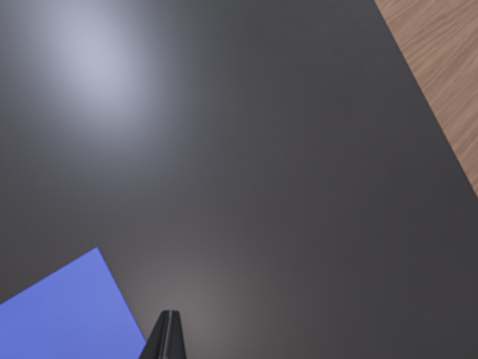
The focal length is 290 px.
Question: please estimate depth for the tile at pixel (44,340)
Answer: 117 mm

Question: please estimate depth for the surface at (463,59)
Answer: 227 mm

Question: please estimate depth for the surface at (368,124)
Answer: 191 mm

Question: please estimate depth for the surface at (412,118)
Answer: 197 mm

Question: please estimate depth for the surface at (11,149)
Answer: 154 mm

